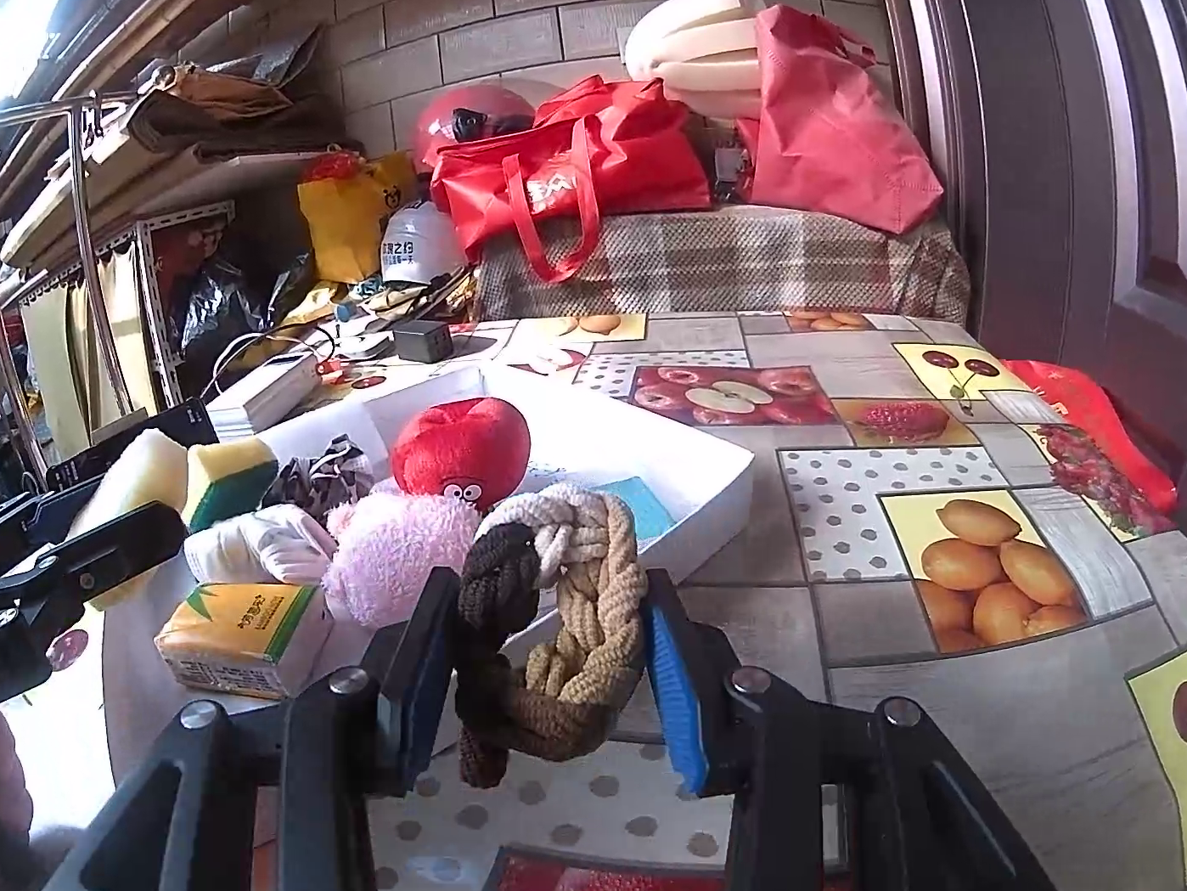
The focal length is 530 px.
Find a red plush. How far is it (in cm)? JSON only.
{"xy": [460, 453], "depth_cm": 23.2}
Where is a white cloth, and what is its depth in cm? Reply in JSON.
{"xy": [256, 546], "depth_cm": 21.8}
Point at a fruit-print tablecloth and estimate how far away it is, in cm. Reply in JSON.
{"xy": [978, 567], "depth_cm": 19.0}
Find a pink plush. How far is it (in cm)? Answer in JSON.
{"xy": [392, 550], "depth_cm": 20.1}
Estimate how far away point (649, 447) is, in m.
0.289
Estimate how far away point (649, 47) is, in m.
0.618
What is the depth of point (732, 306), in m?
0.684
